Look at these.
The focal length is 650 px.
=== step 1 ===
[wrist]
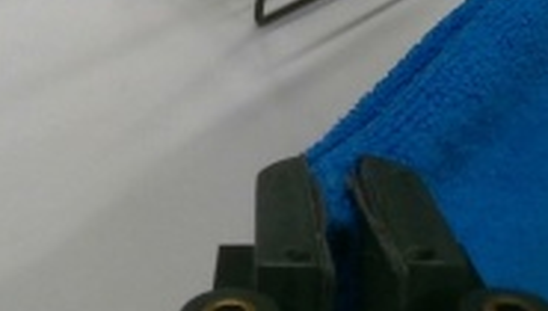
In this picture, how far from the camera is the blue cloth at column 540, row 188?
Depth: 16.0 cm.

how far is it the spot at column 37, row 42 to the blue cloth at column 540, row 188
Looks like 20.9 cm.

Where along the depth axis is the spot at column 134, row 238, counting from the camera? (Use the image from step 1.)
It's roughly 21.6 cm from the lens.

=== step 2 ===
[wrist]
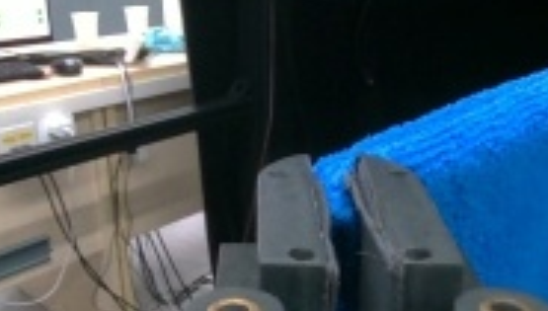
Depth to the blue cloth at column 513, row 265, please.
Estimated at 17.0 cm.

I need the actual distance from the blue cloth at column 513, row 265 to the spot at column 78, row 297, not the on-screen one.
roughly 164.4 cm

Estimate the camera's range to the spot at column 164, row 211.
159.7 cm or so.

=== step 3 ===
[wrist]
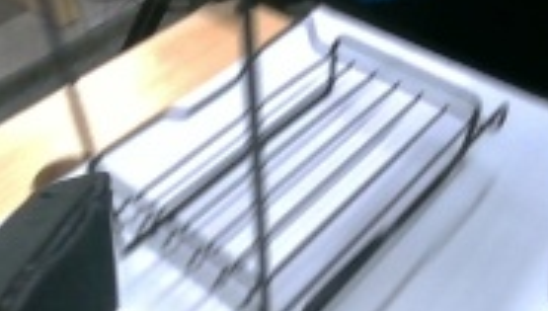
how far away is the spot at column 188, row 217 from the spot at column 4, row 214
~12.2 cm

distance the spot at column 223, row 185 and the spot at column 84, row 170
Estimated: 10.1 cm.

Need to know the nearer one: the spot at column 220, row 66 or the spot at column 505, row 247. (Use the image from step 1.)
That's the spot at column 505, row 247.

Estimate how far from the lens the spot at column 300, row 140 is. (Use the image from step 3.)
It's roughly 42.8 cm from the lens.

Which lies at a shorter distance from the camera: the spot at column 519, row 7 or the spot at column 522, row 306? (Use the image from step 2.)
The spot at column 522, row 306, by the look of it.

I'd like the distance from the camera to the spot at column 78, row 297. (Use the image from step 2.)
It's roughly 167.1 cm from the lens.

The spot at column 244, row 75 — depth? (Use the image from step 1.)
That's 28.0 cm.

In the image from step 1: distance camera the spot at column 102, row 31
I'd say 28.5 cm.

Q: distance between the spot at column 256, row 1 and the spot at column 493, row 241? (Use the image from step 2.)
Roughly 112.1 cm in a straight line.

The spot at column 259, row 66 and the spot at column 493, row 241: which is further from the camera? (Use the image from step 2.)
The farther one is the spot at column 259, row 66.

